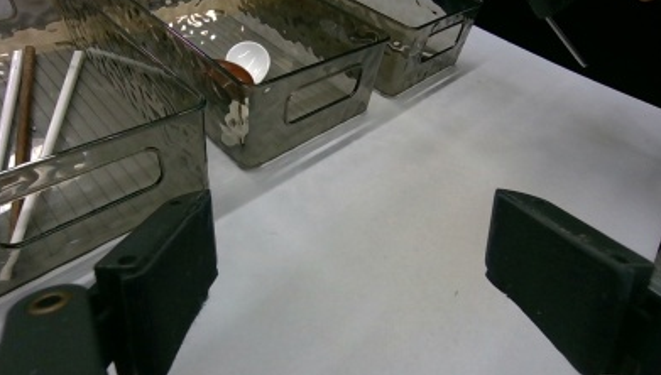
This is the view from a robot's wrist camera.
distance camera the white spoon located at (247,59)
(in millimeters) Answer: It's 351 mm away.
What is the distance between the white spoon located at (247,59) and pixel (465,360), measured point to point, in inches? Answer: roughly 12.1 in
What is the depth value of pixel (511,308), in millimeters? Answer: Somewhere near 240 mm.
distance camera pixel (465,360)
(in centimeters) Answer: 21.1 cm.
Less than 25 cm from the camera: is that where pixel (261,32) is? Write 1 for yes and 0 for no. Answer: 0
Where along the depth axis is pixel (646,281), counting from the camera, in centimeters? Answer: It's roughly 6.4 cm from the lens.
